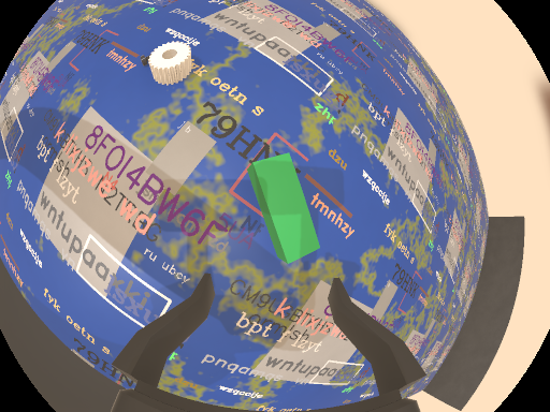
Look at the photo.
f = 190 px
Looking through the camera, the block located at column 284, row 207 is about 0.130 metres away.
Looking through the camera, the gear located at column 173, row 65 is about 0.104 metres away.
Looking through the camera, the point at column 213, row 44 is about 0.136 metres away.
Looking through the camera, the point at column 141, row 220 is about 0.117 metres away.
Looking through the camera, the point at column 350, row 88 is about 0.189 metres away.
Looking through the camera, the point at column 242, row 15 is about 0.147 metres away.
